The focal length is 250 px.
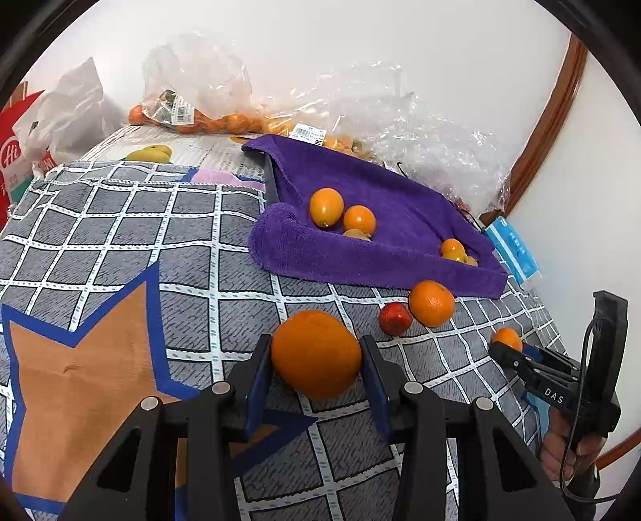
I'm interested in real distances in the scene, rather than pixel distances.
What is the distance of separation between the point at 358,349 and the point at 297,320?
3.0cm

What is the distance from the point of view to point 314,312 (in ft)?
0.370

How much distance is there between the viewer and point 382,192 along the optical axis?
0.354m

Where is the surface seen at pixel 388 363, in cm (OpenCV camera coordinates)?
(2.9, 3.4, 9.2)

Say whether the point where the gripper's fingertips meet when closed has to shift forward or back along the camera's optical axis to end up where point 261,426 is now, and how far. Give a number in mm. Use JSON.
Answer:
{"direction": "back", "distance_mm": 33}

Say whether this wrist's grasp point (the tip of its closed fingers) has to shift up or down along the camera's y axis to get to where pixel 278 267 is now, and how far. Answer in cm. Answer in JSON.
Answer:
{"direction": "up", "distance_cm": 4.2}

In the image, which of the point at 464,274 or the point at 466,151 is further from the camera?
the point at 466,151

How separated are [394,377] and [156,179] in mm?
250

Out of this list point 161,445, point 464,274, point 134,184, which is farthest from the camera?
point 464,274

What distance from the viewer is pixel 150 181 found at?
0.600 ft

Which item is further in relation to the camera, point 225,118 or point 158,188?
point 225,118

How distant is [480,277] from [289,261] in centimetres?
22.7

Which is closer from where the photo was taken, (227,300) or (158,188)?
(227,300)

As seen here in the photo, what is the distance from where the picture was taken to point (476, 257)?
32.1cm

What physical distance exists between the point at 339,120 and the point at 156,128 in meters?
0.312

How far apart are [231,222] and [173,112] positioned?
0.796 feet

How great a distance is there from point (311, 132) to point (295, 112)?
0.050 m

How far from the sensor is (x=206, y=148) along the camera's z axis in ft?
0.875

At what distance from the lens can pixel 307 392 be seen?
0.102m

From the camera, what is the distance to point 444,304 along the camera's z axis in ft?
0.586

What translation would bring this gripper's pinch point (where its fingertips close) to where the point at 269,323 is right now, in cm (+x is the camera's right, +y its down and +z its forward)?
(-2.7, -0.8, 1.1)

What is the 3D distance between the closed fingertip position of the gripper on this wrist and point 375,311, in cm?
7.0

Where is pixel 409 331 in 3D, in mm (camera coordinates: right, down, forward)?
(74, 41, 182)

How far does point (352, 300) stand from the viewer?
0.592 feet

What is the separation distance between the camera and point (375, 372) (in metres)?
0.088

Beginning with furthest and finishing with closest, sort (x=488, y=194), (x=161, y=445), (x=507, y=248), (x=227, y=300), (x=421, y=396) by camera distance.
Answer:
(x=488, y=194) > (x=507, y=248) > (x=227, y=300) > (x=421, y=396) > (x=161, y=445)

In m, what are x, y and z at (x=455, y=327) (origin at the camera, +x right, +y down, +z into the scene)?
(0.136, 0.048, 0.211)
